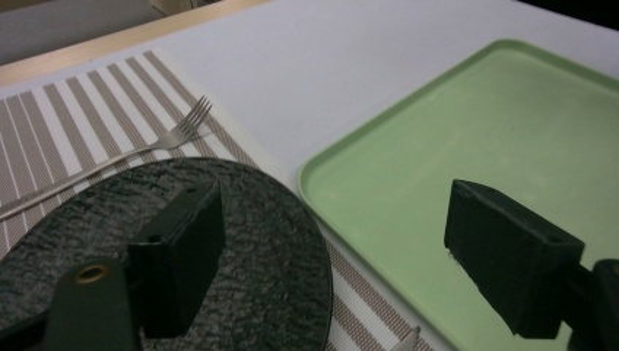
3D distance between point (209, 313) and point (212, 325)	0.3 in
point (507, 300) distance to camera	2.9 in
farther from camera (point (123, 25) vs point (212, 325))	Point (123, 25)
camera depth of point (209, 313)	7.7 in
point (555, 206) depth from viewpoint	10.3 in
